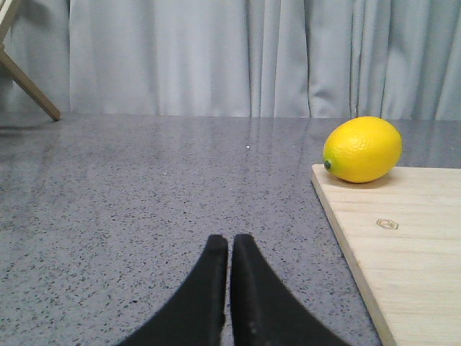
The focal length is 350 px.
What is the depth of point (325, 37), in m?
0.685
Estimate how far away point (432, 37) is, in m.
0.696
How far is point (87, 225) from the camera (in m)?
0.325
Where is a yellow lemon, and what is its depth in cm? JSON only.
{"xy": [362, 149], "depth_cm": 34.5}
